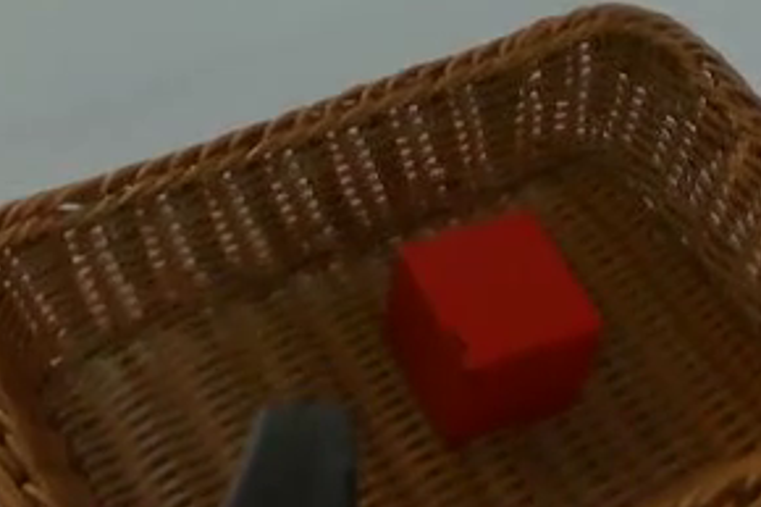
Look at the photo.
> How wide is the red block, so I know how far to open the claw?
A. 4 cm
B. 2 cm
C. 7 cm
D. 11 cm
C
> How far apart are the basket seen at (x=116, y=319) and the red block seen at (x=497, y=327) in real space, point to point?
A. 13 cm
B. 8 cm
A
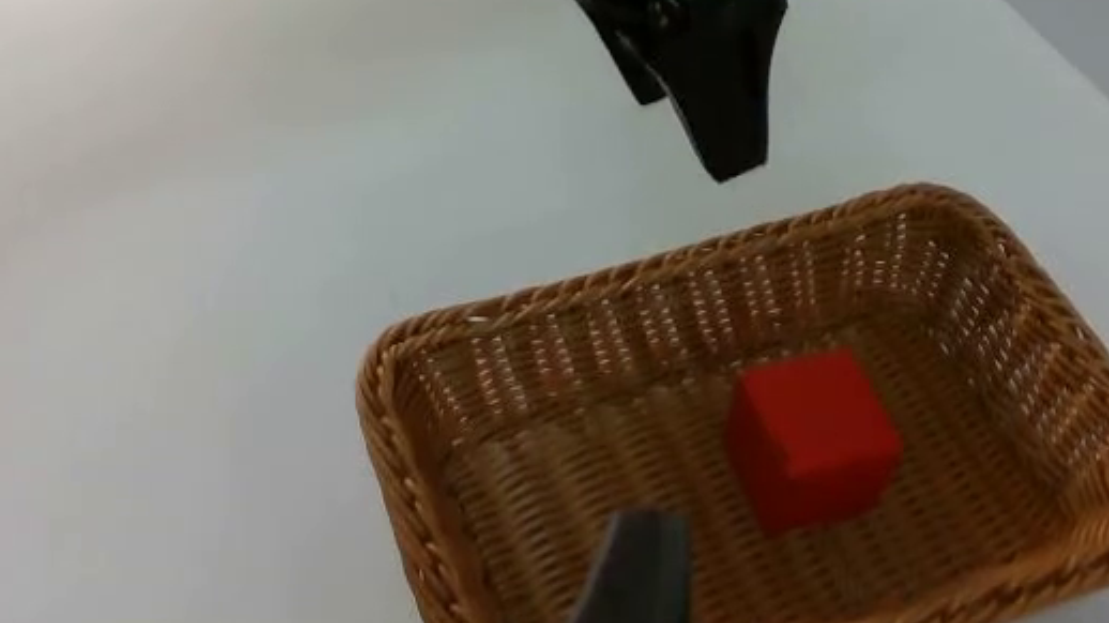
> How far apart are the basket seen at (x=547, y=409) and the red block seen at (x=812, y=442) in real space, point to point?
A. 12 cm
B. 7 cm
A
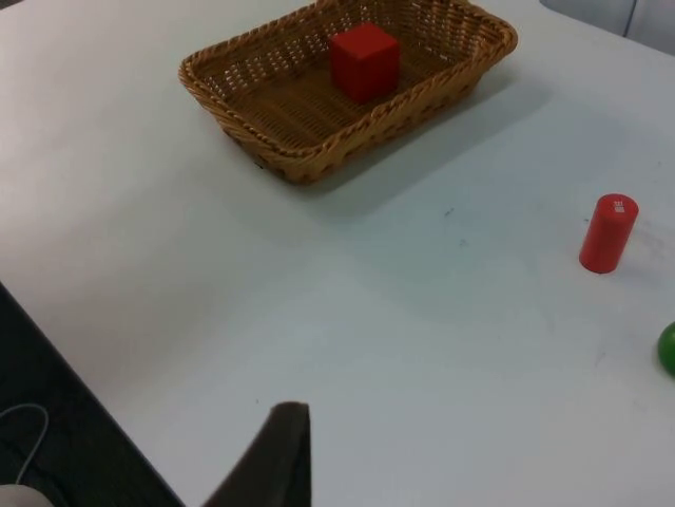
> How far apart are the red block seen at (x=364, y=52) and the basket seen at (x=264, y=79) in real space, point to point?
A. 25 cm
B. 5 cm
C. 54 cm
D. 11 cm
D
